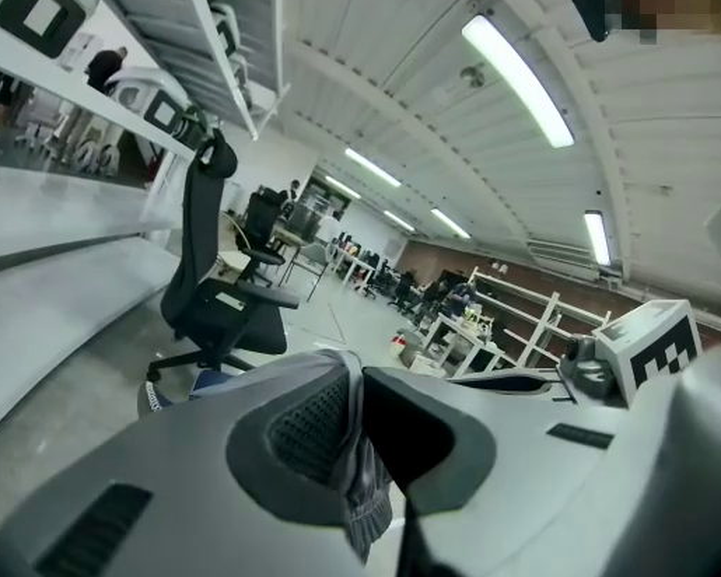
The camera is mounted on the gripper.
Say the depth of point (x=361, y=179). 4.274 metres
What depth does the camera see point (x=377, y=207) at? 4.438 metres
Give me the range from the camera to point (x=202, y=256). 0.727 metres
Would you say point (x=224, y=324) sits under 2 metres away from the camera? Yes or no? yes
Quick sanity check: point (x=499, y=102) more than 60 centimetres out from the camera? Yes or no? yes
